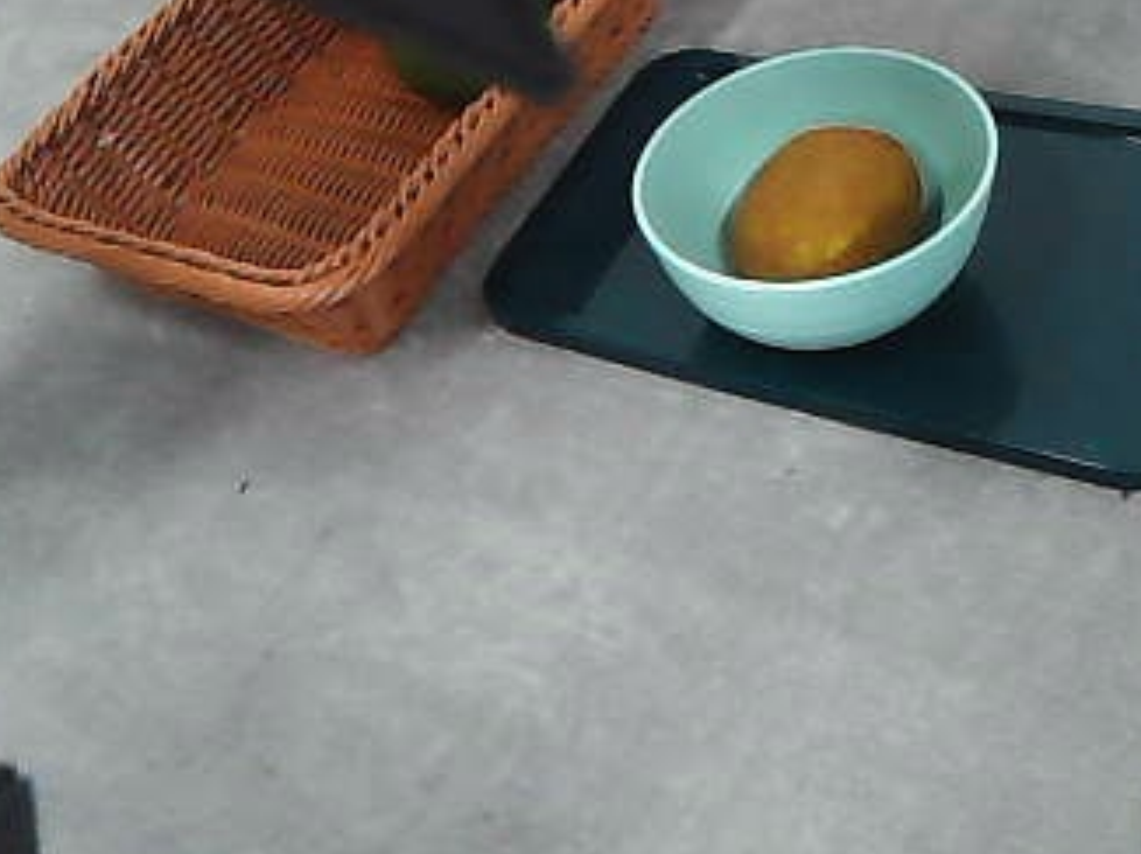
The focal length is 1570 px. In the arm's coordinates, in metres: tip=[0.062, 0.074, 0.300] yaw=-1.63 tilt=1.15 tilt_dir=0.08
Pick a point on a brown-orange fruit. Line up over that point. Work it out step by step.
Brown-orange fruit: at (820, 204)
Going straight down, the gripper lands: below the picture
Gap right in the picture ≈ 0.010 m
Gap up in the picture ≈ 0.350 m
Picture right, in the arm's axes = (cos(yaw), sin(yaw)) = (cos(-1.63), sin(-1.63)) = (-0.059, -0.998)
Picture up, in the arm's axes = (-sin(yaw), cos(yaw)) = (0.998, -0.059)
Move = gap right × picture right + gap up × picture up = 0.010 × (-0.059, -0.998) + 0.350 × (0.998, -0.059) = (0.349, -0.031) m
Target = tip + move = (0.062, 0.074) + (0.349, -0.031) = (0.411, 0.043) m
Distance to move = √(0.349² + (-0.031)²) = 0.350 m
Lined up before the move (within 0.02 m)? 0.350 ≥ 0.02, so no
